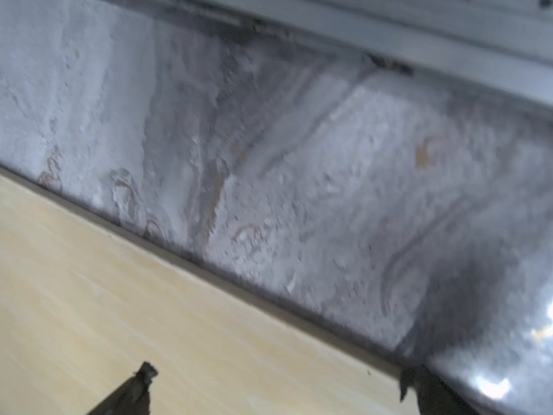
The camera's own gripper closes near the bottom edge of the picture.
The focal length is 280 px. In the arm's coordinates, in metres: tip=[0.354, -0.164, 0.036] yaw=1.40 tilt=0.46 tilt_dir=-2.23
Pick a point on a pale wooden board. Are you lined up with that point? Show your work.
Pale wooden board: at (277, 407)
Spot straight below the gripper: (309, 350)
Offset right in the image ≈ -0.017 m
Offset up in the image ≈ -0.037 m
Image right, in the arm's axes = (cos(yaw), sin(yaw)) = (cos(1.40), sin(1.40)) = (0.170, 0.985)
Image up, in the arm's axes = (-sin(yaw), cos(yaw)) = (-0.985, 0.170)
Move = offset right * image right + offset up * image up = -0.017 * (0.170, 0.985) + (-0.037) * (-0.985, 0.170) = (0.034, -0.023) m
Target = tip + move = (0.354, -0.164) + (0.034, -0.023) = (0.388, -0.187) m
Distance to move = sqrt(0.034^2 + (-0.023)^2) = 0.041 m
Lined up (within 0.02 m)? 0.041 >= 0.02, so no
